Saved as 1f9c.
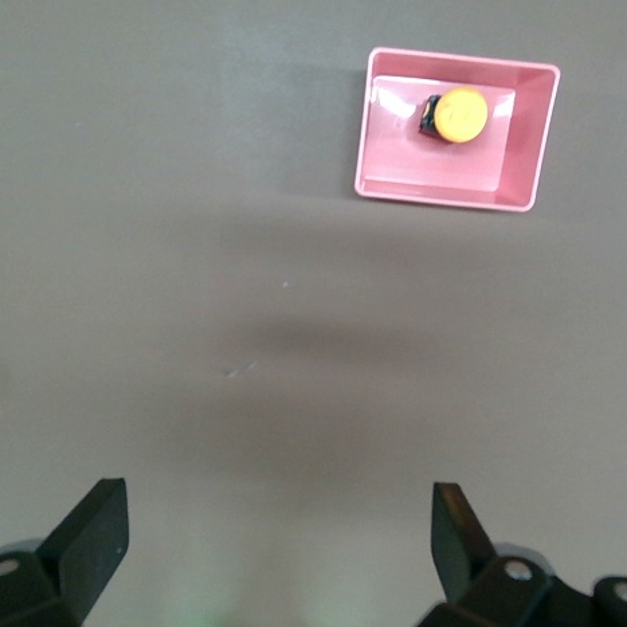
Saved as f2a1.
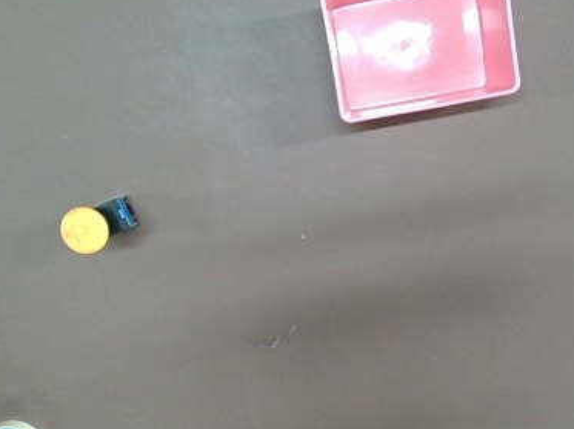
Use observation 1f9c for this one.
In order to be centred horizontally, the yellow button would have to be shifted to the left.
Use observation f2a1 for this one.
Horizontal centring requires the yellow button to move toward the right.
